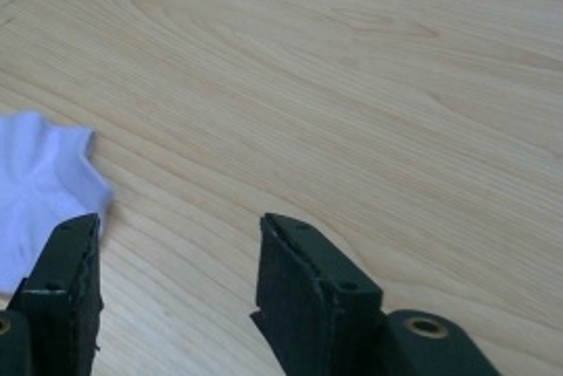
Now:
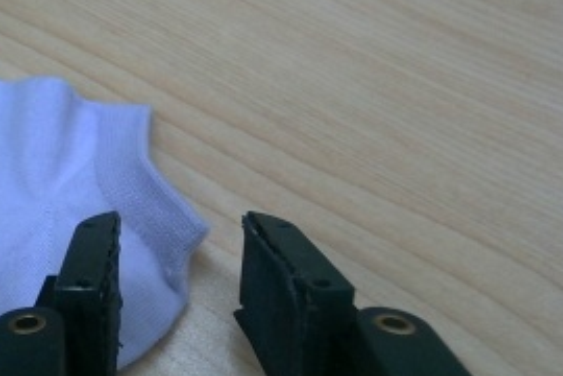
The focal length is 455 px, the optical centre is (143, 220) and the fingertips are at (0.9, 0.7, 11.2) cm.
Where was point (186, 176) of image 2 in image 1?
[113, 169]
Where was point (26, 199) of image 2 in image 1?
[12, 183]
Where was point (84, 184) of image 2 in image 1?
[47, 173]
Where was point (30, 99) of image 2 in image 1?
[17, 125]
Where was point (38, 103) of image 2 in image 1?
[22, 127]
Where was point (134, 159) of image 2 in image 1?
[77, 157]
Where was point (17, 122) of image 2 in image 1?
[9, 139]
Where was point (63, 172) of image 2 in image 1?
[36, 167]
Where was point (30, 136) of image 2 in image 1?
[16, 147]
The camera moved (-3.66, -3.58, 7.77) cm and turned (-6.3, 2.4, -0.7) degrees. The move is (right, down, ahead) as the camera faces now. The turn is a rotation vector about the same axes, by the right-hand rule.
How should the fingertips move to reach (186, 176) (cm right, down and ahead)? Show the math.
Same point in image 1: (113, 169)
Lens distortion: small
Without the rotation = (113, 169) rotated by (6.3, -2.4, 0.7) degrees = (94, 117)
Shift in x = 94 - 186 = -92 px
Pixels from centre = 94 - 143 = -49 px
Depth = (focal length · move right - pixels from centre · move ahead) / shift = (455 · (-3.66) - (-49) · 7.77) / (-92) = (-1665.3 - (-380.73)) / (-92) = -1284.57 / (-92) = 14.0 cm
Right of the camera = (x - centre x) · depth / focal length = (186 - 143) · 14.0 / 455 = 1.3 cm
Down from the camera = (y - centre y) · depth / focal length = (176 - 220) · 14.0 / 455 = -1.4 cm
From the fingertips = (right, down, depth) - fingertips = (1.3, -1.4, 14.0) - (0.9, 0.7, 11.2) = (0.4, -2.1, 2.8) cm
Is that point where the fingertips would close? no
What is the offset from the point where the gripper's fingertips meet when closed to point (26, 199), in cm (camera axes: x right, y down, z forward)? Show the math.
Same point in image 1: (12, 183)
Lens distortion: small
Without the rotation = (12, 183) rotated by (6.3, -2.4, 0.7) degrees = (-10, 129)
Shift in y = 129 - 199 = -70 px
Pixels from centre = 129 - 220 = -91 px
Depth = (focal length · move down - pixels from centre · move ahead) / shift = (455 · (-3.58) - (-91) · 7.77) / (-70) = (-1628.9 - (-707.07)) / (-70) = -921.83 / (-70) = 13.2 cm
Right of the camera = (x - centre x) · depth / focal length = (26 - 143) · 13.2 / 455 = -3.4 cm
Down from the camera = (y - centre y) · depth / focal length = (199 - 220) · 13.2 / 455 = -0.6 cm
From the fingertips = (right, down, depth) - fingertips = (-3.4, -0.6, 13.2) - (0.9, 0.7, 11.2) = (-4.3, -1.3, 2.0) cm
Is that point where the fingertips would close? no
